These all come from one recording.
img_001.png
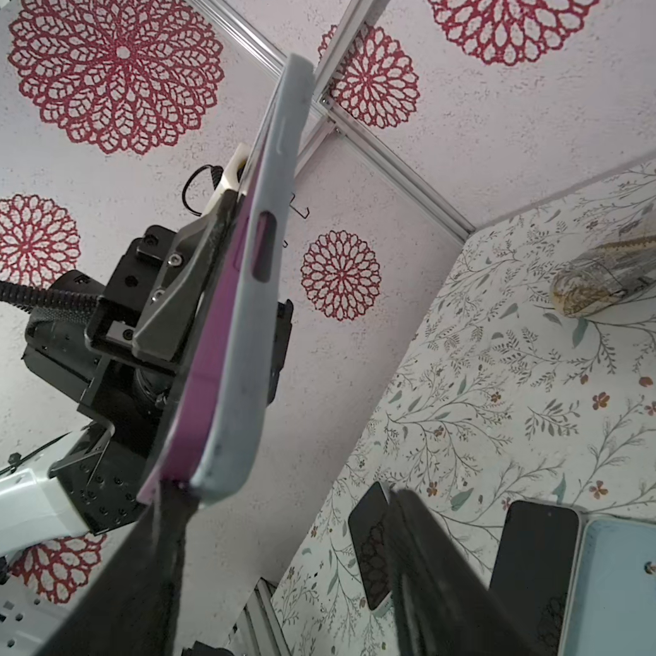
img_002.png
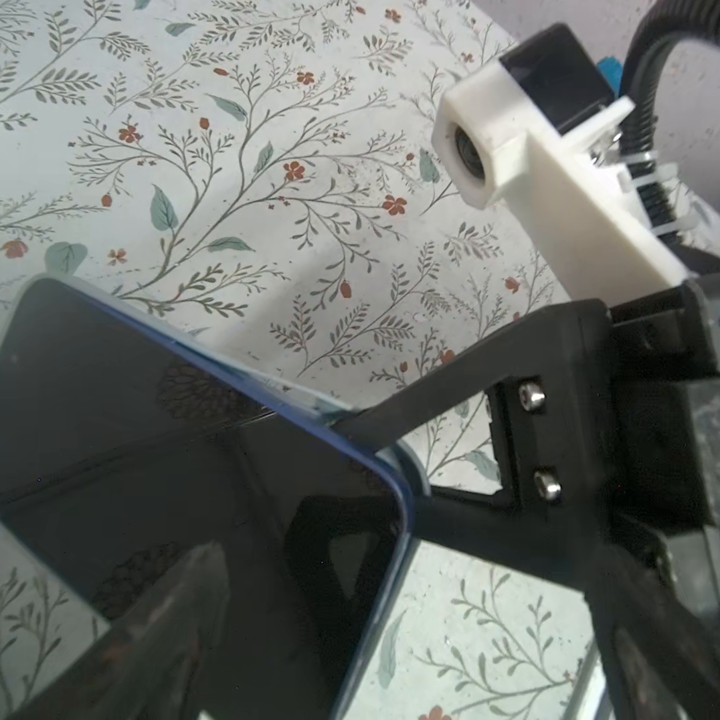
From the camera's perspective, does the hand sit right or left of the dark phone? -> right
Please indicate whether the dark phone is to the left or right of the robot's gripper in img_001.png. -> right
